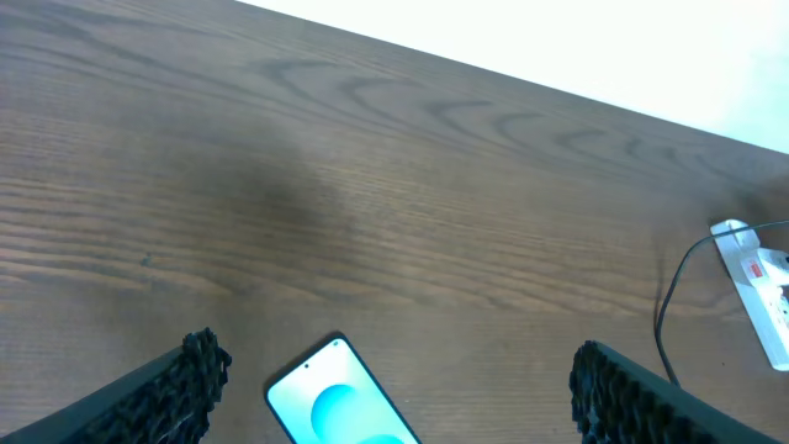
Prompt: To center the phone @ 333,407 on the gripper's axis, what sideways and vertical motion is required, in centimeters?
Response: Just 5 centimeters to the left and 19 centimeters down.

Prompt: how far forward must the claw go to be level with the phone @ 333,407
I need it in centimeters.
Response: 14 centimeters ahead.

